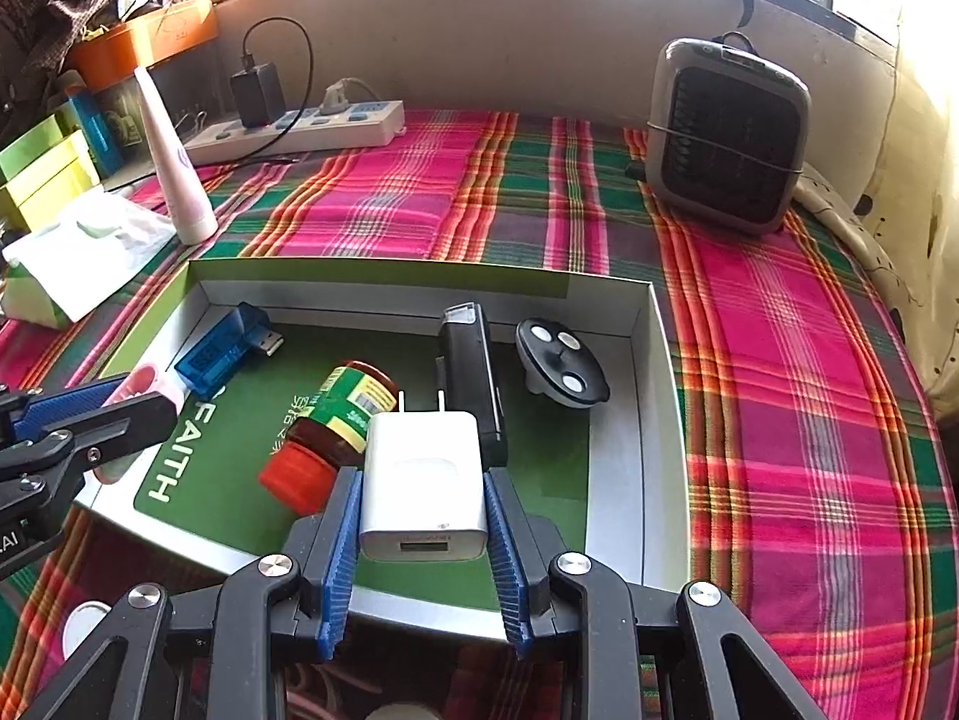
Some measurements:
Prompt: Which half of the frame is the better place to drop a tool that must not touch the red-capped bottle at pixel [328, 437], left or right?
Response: right

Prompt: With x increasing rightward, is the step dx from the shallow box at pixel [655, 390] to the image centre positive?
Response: no

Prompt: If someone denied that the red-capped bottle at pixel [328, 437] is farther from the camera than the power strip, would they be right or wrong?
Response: right

